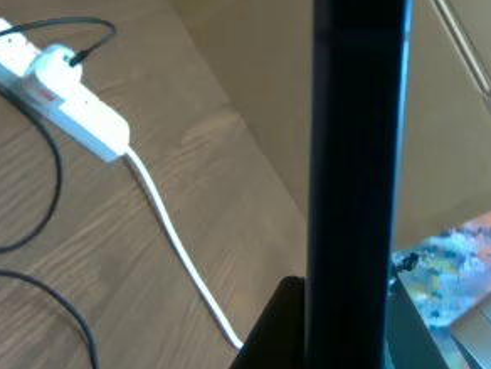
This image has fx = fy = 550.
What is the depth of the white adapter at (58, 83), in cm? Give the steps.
Actual size ≈ 6.4 cm
Edges: (39, 112), (72, 65)
Size in the image = √((72 − 39)² + (112 − 65)²) = 57 px
Depth = focal length × actual size ÷ size in the image = 550 × 6.4 ÷ 57 = 61.8 cm
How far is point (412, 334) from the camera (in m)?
0.073
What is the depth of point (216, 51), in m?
1.056
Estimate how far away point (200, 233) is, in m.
0.771
